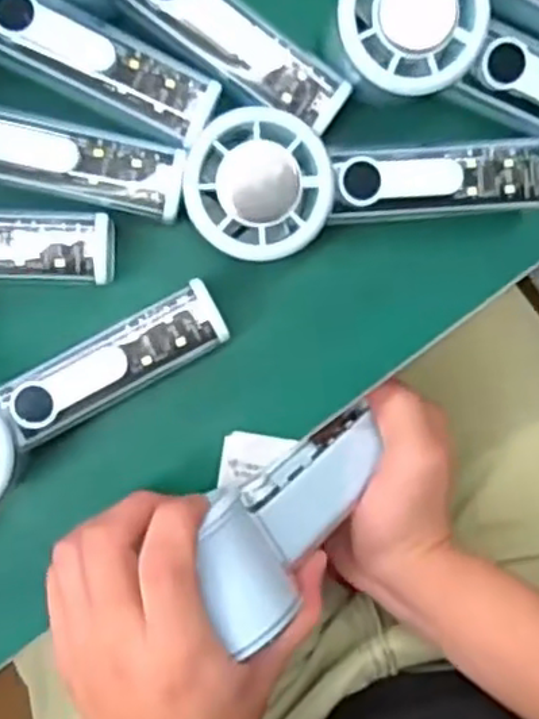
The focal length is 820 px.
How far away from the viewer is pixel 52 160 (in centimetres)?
32.7

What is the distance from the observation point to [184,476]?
0.389 m

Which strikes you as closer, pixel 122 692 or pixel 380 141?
pixel 122 692

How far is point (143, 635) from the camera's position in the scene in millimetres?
311

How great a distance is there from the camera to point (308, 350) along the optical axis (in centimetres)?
37.8

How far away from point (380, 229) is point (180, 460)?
0.142 m

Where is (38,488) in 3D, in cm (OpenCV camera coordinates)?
(-10.8, 6.0, 38.2)

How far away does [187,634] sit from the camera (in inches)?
11.98

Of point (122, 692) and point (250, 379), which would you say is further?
point (250, 379)

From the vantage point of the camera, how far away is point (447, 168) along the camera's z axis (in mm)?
332

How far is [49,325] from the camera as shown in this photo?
37.9cm

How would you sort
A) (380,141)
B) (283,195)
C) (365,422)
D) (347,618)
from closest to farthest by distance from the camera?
(283,195)
(380,141)
(365,422)
(347,618)

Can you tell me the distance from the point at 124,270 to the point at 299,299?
81 millimetres

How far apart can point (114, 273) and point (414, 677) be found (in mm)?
266

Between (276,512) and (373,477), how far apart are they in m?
0.056

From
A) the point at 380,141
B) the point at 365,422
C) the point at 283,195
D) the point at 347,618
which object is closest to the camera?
the point at 283,195

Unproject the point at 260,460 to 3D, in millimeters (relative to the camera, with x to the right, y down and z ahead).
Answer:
(-5, 47, 385)

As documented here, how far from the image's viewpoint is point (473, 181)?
340 mm

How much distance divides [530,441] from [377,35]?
281mm

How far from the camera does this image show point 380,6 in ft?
1.015

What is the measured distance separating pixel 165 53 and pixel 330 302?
128 millimetres

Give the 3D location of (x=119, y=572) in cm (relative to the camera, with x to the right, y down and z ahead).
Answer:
(-5.8, 8.2, 31.5)

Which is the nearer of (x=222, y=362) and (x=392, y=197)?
(x=392, y=197)
